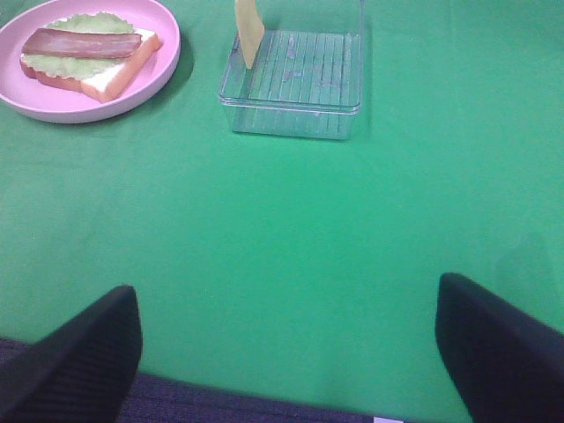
Query: How far back from the spot at pixel (200, 331) is the spot at pixel (472, 45) along the optical axis? Report lengths in cm. A rough figure will do. Say it as you would aloud.
Result: nineteen centimetres
Query: whether the spot at pixel (419, 63) is farther from the viewer than the spot at pixel (14, 266)
Result: yes
Query: When you look at this picture and think about how far things are from the camera, which would you say is nearer, the spot at pixel (191, 60) or the spot at pixel (456, 335)?
Result: the spot at pixel (456, 335)
Query: Where along the depth axis is the spot at pixel (406, 115), counting from the camera? Report lengths in cm. A rough figure will do. Say it as you would aloud.
Result: forty-six centimetres
Query: I want to know how far the spot at pixel (200, 331) is from the spot at pixel (419, 63). Report lengths in cm. A rough figure will do. Say it as you would aloud.
Result: thirty-seven centimetres
Query: Q: distance between the spot at pixel (14, 266) and the spot at pixel (191, 60)? Report lengths in cm. A rough figure will do. Say it as you would aloud.
Result: twenty-eight centimetres
